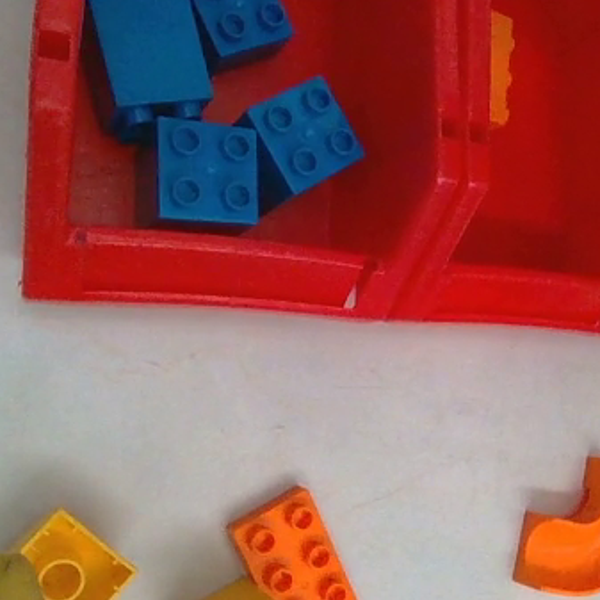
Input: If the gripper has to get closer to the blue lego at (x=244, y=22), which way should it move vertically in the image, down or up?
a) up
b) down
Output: a
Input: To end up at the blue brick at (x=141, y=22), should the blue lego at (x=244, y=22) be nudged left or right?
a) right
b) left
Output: b
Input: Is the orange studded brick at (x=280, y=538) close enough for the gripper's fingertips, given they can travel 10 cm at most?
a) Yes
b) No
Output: b
